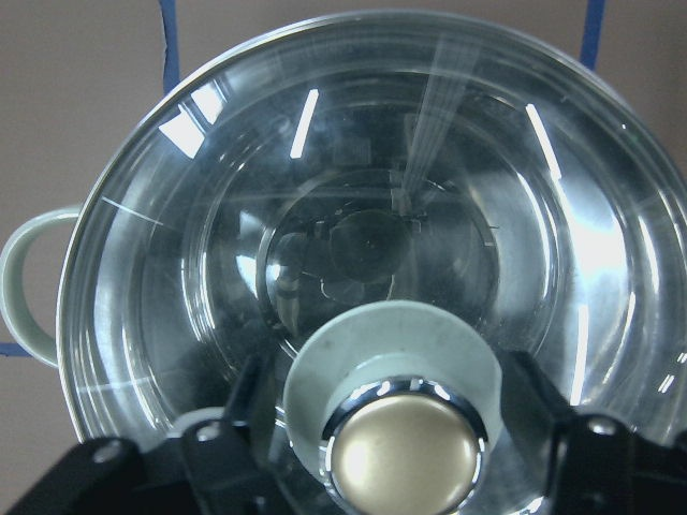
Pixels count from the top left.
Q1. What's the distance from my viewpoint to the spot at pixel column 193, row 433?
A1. 10 centimetres

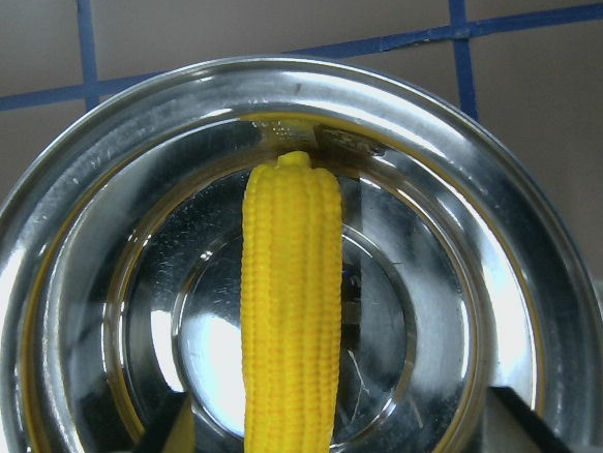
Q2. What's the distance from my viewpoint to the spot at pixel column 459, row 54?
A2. 30 centimetres

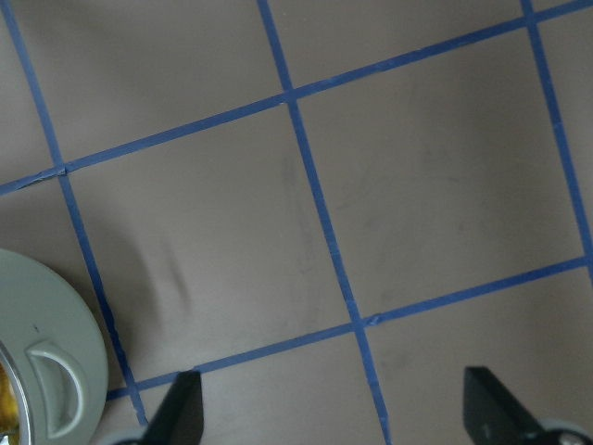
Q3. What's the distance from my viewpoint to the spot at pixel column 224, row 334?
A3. 44 centimetres

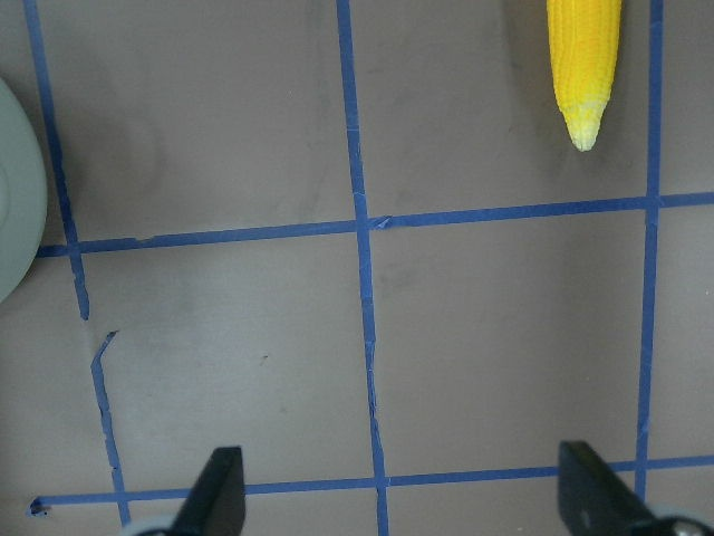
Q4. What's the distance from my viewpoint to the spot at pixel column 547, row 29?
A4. 40 centimetres

